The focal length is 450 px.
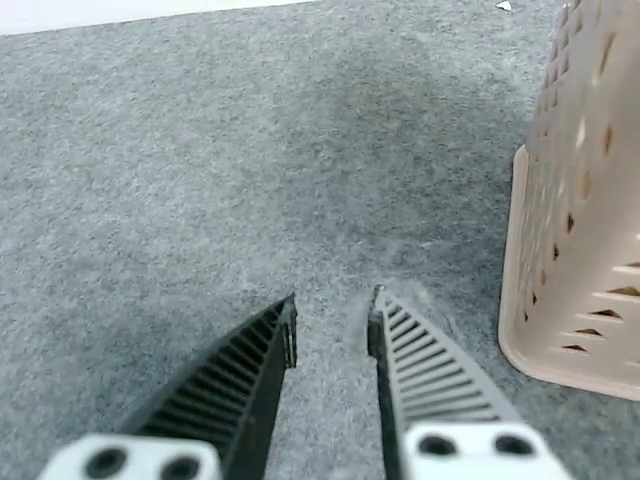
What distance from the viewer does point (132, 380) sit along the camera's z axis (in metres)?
0.22

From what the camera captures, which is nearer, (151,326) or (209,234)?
(151,326)

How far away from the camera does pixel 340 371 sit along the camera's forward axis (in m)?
0.21

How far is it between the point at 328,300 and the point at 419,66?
7.53 inches

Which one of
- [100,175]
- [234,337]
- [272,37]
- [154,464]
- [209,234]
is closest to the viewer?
[154,464]

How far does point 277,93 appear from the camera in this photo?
12.97 inches

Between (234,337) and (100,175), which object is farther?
(100,175)

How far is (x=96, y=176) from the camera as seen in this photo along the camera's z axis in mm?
309

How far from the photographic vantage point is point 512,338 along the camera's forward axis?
194mm

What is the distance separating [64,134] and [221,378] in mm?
316

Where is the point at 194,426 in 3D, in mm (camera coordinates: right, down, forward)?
(-23, 35, 85)

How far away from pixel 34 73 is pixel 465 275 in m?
0.40

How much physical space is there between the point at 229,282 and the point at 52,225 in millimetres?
134

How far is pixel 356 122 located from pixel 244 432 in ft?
0.80

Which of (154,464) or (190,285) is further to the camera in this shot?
(190,285)

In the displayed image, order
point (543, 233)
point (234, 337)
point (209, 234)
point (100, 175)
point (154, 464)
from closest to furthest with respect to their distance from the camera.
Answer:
point (154, 464) → point (234, 337) → point (543, 233) → point (209, 234) → point (100, 175)

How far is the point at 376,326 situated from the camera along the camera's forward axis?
12.1 centimetres

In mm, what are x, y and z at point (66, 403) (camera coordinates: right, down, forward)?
(-122, 80, 219)

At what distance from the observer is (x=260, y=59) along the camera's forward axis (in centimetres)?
35.6

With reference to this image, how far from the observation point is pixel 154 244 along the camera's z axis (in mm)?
268

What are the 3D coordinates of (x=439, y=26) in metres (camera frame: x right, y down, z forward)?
(0.091, -0.161, 0.342)

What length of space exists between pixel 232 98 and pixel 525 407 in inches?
10.72

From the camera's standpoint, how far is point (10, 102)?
379 mm
